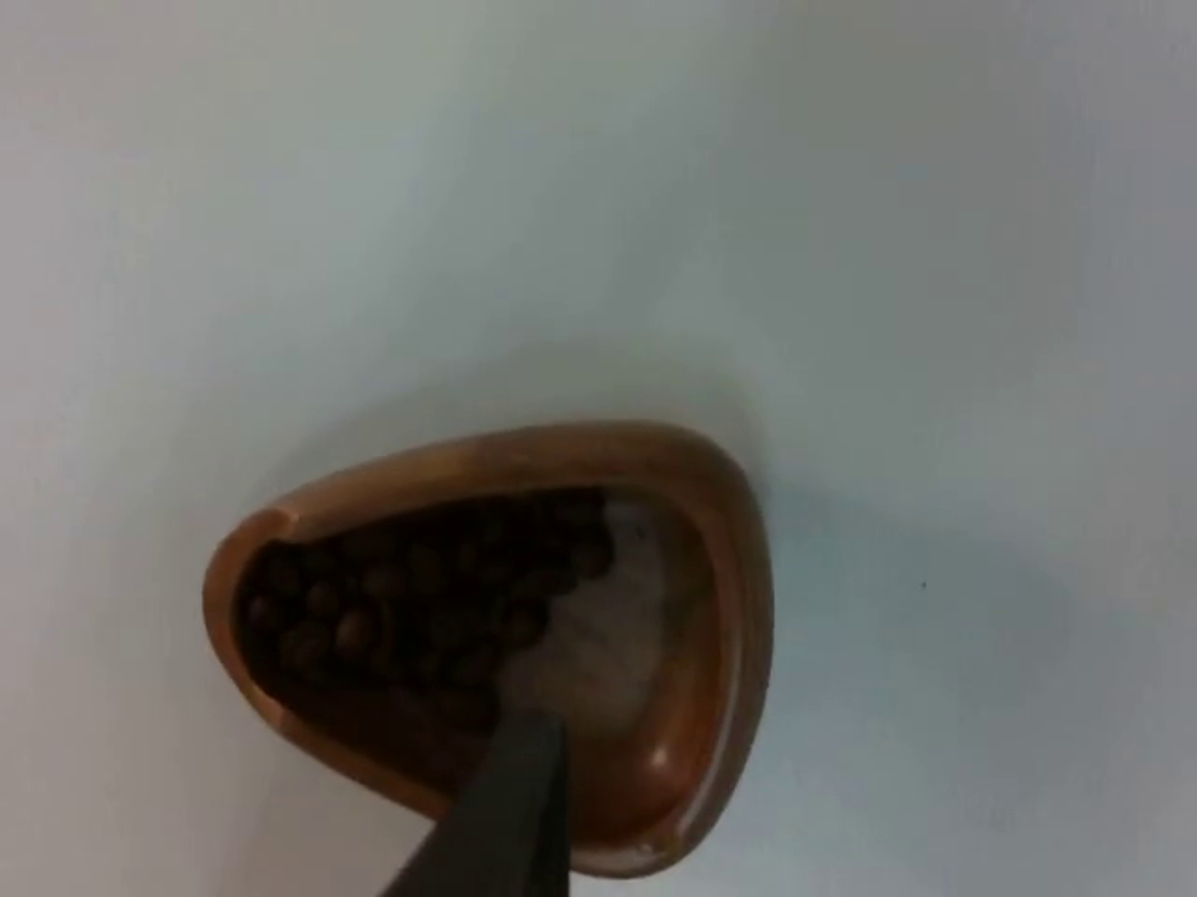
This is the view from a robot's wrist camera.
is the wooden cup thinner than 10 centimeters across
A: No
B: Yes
B
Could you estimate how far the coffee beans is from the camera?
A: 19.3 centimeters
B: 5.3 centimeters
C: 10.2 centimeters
A
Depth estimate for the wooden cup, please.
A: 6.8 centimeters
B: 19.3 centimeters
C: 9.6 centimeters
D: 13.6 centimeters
B
